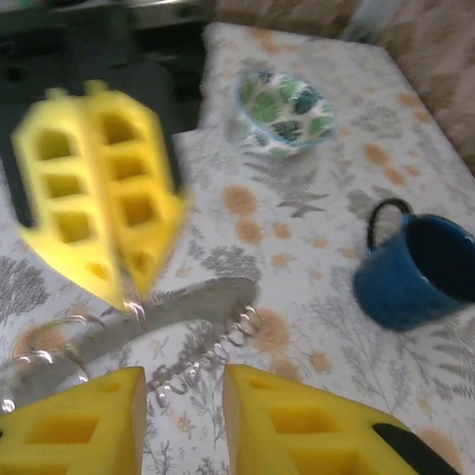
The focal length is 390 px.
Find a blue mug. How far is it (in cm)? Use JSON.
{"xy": [429, 286], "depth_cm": 31.1}
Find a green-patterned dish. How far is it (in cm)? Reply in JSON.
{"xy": [284, 118], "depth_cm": 49.8}
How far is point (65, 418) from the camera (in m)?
0.07
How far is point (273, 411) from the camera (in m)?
0.07
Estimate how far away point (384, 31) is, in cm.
72.5
